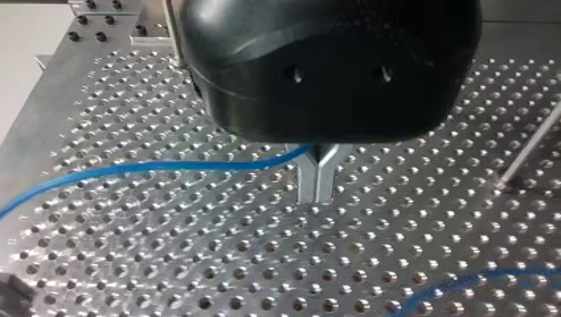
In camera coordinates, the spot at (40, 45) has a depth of 46 cm.
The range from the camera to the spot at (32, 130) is 35 cm.
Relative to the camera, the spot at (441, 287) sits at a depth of 27 cm.
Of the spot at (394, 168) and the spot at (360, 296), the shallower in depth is the spot at (360, 296).
